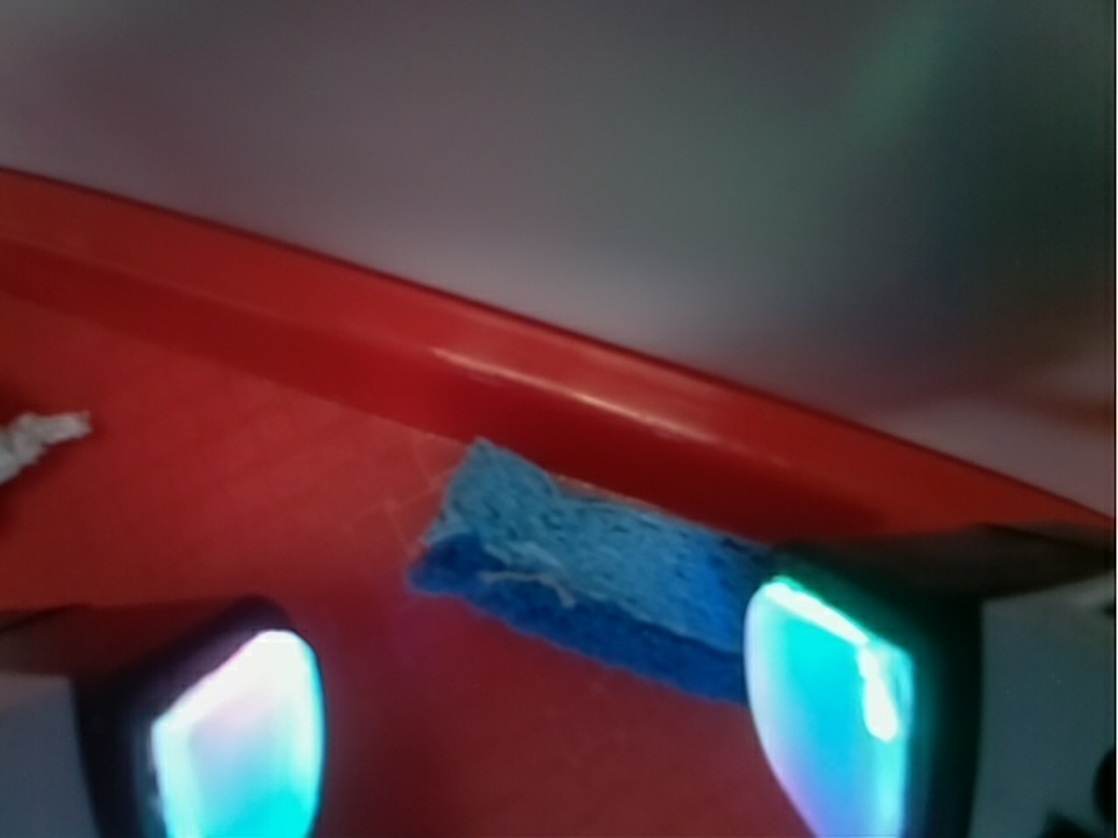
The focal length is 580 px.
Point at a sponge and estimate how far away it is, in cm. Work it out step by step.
Pixel: (631, 585)
Opposite edges: (440, 512), (741, 627)
Apparent size = √((741 − 440)² + (627 − 512)²) = 322 px
Physical size ≈ 4.3 cm
Depth = focal length × physical size ÷ apparent size = 580 × 4.3 ÷ 322 = 7.7 cm
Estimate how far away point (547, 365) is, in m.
0.093
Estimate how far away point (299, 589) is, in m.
0.094
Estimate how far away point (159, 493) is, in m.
0.095
